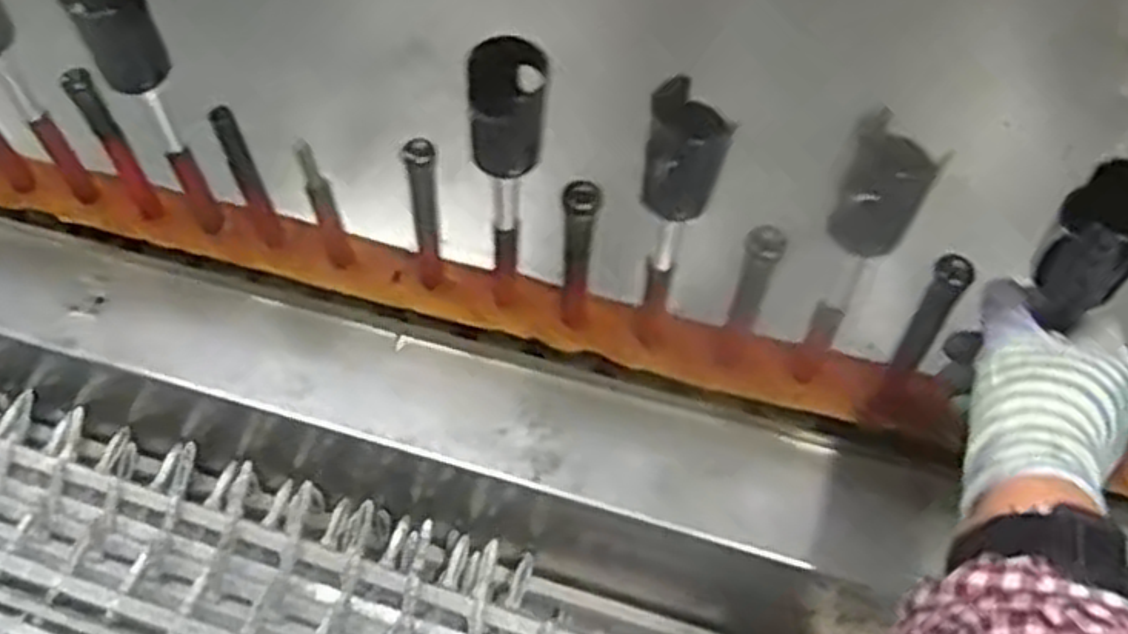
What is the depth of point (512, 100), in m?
0.524
